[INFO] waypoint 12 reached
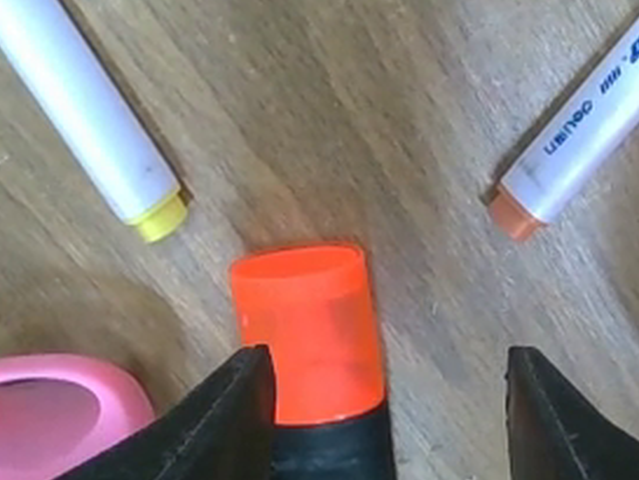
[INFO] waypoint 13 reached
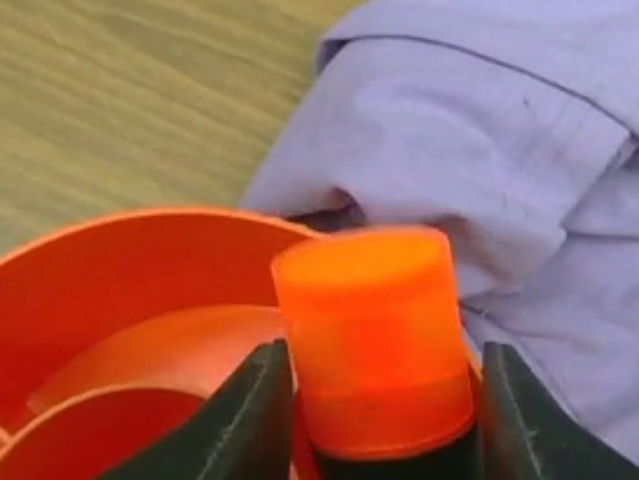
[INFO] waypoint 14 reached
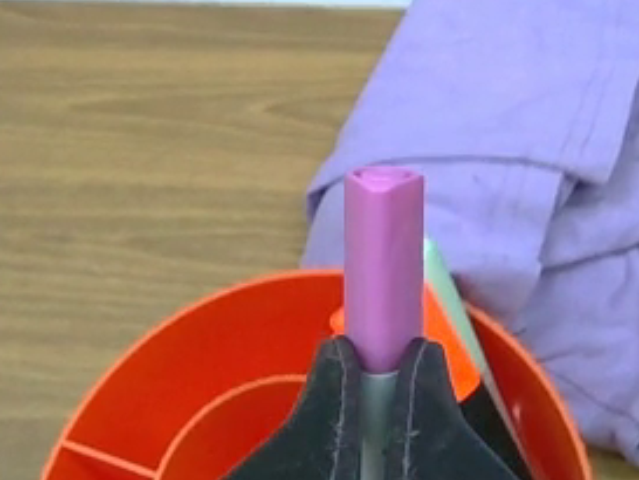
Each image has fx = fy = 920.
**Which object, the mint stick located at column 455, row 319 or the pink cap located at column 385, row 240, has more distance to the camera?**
mint stick

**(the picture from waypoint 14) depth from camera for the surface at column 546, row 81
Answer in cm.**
36.7

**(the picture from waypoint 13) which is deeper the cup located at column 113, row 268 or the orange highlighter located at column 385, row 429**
cup

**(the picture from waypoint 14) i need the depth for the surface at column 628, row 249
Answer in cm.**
32.8

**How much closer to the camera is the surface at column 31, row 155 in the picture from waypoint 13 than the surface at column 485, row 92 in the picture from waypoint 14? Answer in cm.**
4.9

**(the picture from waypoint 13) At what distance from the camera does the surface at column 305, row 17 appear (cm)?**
33.3

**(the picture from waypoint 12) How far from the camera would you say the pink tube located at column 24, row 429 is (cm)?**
17.1

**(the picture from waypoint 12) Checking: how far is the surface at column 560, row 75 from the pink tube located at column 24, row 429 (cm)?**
11.8

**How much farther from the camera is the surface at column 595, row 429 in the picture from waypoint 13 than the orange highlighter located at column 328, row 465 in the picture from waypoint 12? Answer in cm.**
6.7

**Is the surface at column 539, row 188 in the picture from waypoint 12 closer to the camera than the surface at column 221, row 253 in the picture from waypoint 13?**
Yes.

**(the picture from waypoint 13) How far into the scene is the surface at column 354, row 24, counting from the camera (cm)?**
29.4

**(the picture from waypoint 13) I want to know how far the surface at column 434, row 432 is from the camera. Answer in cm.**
13.7

